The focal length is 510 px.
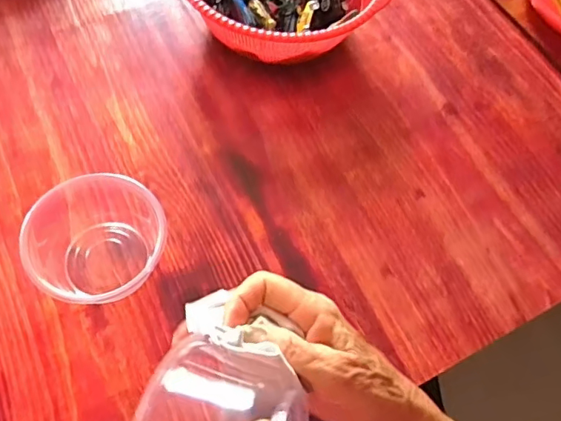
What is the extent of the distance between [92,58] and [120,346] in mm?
333

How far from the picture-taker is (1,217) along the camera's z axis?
47.8 cm

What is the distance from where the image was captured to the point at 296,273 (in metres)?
0.490

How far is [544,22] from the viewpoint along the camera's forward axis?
66.1 cm

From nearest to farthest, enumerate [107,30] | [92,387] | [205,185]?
1. [92,387]
2. [205,185]
3. [107,30]

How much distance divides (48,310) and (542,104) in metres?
0.582

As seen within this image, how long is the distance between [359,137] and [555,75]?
0.909 feet

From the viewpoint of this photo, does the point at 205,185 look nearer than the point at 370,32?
Yes

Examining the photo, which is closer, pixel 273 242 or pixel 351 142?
pixel 273 242

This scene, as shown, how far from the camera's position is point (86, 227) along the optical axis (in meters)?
0.483

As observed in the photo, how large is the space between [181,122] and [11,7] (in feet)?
0.890

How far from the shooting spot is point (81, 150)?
520 mm

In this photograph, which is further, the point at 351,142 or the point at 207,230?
the point at 351,142

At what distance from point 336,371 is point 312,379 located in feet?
0.045

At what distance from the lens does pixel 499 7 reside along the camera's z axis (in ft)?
2.218

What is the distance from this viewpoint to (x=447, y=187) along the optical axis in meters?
0.546

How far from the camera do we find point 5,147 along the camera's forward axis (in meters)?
0.512

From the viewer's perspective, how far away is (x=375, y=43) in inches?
24.82

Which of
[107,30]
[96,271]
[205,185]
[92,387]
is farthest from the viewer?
[107,30]

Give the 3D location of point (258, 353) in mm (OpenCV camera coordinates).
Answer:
(-12, 76, 272)

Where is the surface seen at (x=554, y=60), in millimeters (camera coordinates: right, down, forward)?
(346, -190, 648)

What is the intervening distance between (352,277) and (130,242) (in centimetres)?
21.5

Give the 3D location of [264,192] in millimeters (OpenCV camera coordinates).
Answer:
(-16, -19, 519)
